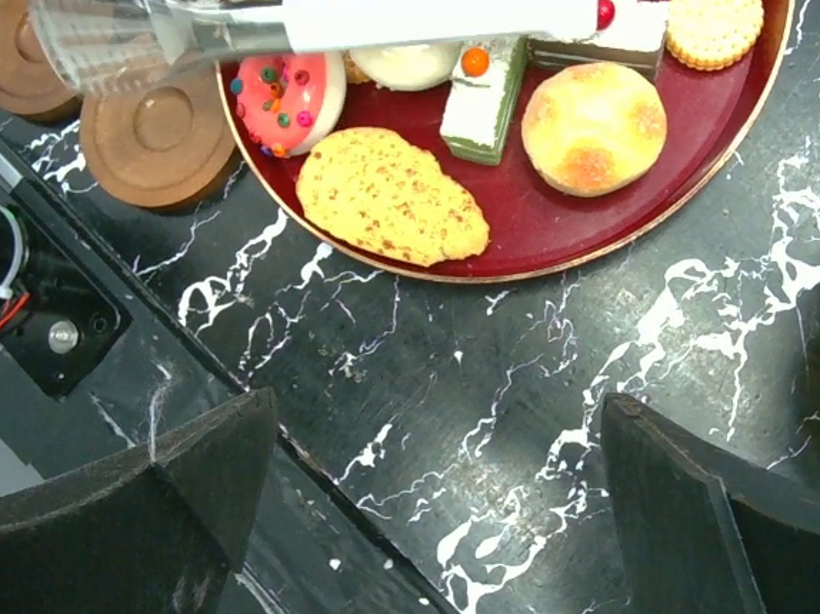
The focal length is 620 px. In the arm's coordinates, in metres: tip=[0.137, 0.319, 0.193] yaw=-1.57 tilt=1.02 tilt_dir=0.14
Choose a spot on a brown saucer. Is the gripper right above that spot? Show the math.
Brown saucer: pixel (12, 72)
Going straight down, the gripper lands at: (521, 408)
Error right in the image ~ -0.317 m
Error up in the image ~ 0.215 m
Image right, in the arm's axes = (cos(yaw), sin(yaw)) = (cos(-1.57), sin(-1.57)) = (0.001, -1.000)
Image up, in the arm's axes = (-sin(yaw), cos(yaw)) = (1.000, 0.001)
Move = error right * image right + error up * image up = -0.317 * (0.001, -1.000) + 0.215 * (1.000, 0.001) = (0.215, 0.317) m
New position = tip + move = (0.137, 0.319) + (0.215, 0.317) = (0.352, 0.636) m
Distance to move = sqrt(0.215**2 + 0.317**2) = 0.383 m
Lined up (within 0.02 m)? 0.383 >= 0.02, so no
